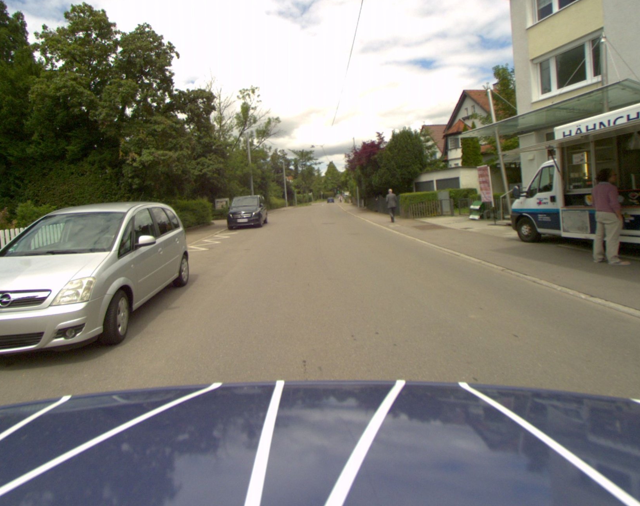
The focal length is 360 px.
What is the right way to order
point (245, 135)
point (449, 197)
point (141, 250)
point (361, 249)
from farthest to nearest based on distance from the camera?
point (245, 135) → point (449, 197) → point (361, 249) → point (141, 250)

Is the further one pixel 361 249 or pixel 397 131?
pixel 397 131

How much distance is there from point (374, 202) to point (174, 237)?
2594 cm

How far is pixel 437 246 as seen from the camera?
11.5m

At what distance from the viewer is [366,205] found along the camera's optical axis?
40.1m

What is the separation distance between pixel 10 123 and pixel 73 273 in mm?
15653

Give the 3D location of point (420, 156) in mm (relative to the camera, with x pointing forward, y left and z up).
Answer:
(26786, -7332, 7220)

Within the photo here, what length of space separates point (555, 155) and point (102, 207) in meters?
17.0

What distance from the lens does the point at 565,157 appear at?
26.8ft

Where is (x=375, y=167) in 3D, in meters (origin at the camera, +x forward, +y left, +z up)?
(27.65, -4.17, 6.67)

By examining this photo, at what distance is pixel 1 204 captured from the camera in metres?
15.4

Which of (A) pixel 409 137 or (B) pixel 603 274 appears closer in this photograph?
(B) pixel 603 274

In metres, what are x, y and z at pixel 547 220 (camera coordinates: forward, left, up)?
(8.97, -5.24, 0.82)

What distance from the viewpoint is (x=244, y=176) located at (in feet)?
123

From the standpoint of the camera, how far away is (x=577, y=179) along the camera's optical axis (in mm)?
8107

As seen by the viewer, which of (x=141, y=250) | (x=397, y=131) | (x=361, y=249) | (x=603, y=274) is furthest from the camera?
(x=397, y=131)

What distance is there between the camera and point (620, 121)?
6743mm

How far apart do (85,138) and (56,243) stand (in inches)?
533

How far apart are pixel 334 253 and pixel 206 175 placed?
22.4 meters

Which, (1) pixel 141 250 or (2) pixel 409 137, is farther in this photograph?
(2) pixel 409 137

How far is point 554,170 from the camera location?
8659 millimetres

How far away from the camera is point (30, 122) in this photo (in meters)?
13.4

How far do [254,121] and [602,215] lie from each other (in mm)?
36104
